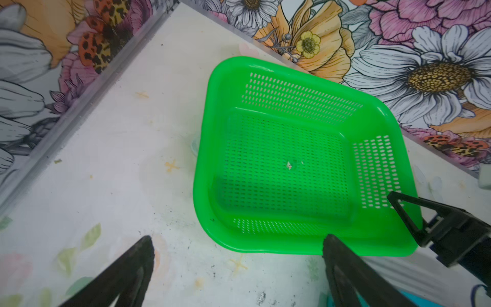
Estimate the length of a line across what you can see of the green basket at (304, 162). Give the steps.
Real size ~ 26.8 cm
Edge pixels: (303, 253), (309, 74)
Size in the image = sqrt((309 - 303)**2 + (253 - 74)**2) = 179 px
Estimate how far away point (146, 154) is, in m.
0.28
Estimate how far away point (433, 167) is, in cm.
48.9
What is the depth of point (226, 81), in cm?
28.2
